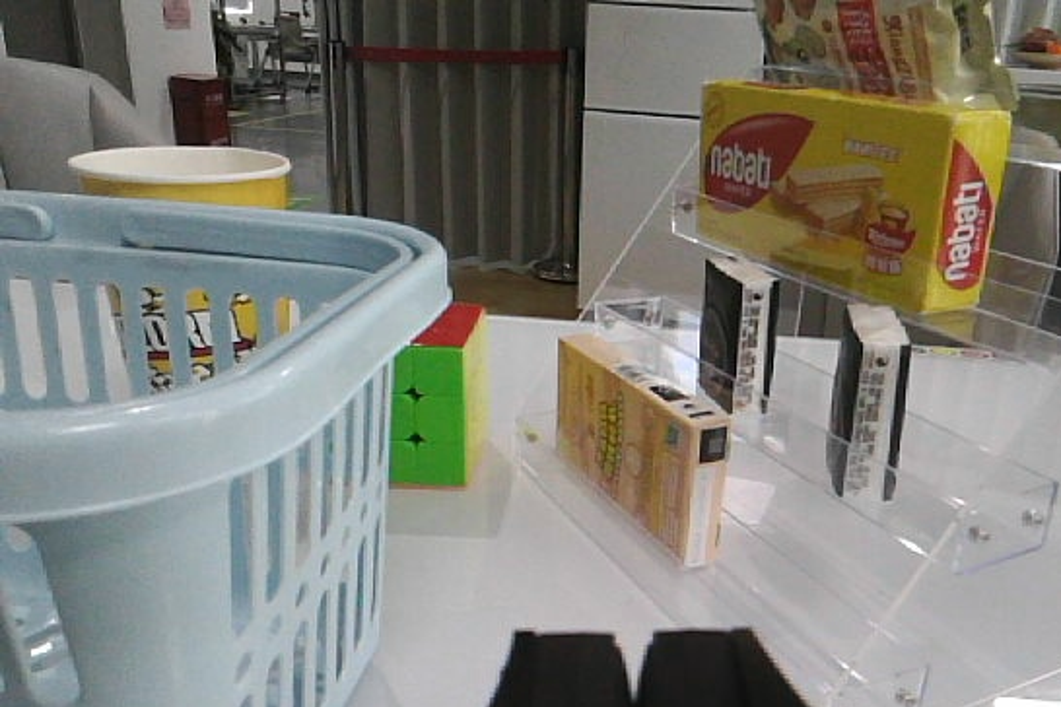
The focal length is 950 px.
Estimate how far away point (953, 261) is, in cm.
44.1
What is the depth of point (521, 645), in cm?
10.9
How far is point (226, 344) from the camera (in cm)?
39.8
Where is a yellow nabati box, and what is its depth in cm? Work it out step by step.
Pixel: (861, 193)
Endpoints: (837, 284), (859, 95)
Size in pixels = √((859 − 837)² + (284 − 95)²) = 190 px
Real size ≈ 9.0 cm
Distance from the camera = focal length × real size ÷ size in pixels = 950 × 9.0 ÷ 190 = 45.0 cm
